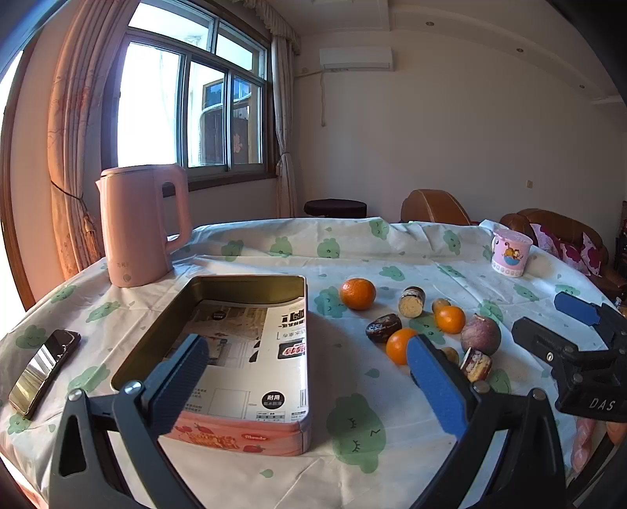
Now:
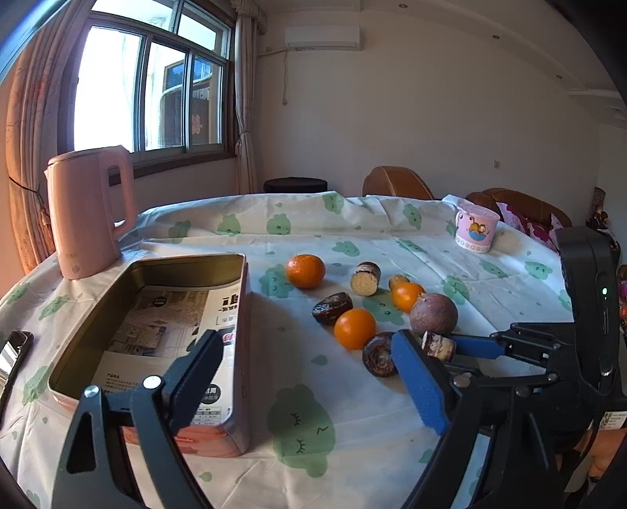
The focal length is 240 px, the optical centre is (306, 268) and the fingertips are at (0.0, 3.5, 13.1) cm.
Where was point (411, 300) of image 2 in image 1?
[452, 322]
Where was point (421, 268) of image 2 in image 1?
[460, 292]
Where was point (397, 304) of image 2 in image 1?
[439, 325]
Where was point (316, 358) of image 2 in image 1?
[370, 371]
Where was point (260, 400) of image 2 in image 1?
[320, 406]
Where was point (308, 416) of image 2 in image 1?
[363, 421]
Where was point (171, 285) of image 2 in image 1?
[230, 300]
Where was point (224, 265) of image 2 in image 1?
[282, 285]
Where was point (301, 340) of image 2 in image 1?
[356, 355]
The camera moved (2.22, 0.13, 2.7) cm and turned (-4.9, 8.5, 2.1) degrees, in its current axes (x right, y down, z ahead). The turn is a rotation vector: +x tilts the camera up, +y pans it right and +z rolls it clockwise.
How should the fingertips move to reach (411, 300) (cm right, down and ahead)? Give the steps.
Match in image 1: (452, 322)
Lens distortion: too large to triangulate
Depth ~ 23.3 cm
Right of the camera ~ 11.0 cm
Down from the camera ~ 3.4 cm
From the fingertips = (right, down, depth) - fingertips = (11.0, 3.4, 23.3) - (0.0, 3.5, 13.1) = (11.0, -0.1, 10.2) cm
Between the fingers? no
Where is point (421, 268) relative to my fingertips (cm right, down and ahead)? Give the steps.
Match in image 1: (460, 292)
Lens distortion: too large to triangulate
Depth ~ 33.3 cm
Right of the camera ~ 17.3 cm
Down from the camera ~ 0.0 cm
From the fingertips = (right, down, depth) - fingertips = (17.3, 0.0, 33.3) - (0.0, 3.5, 13.1) = (17.3, -3.5, 20.2) cm
Between the fingers? no
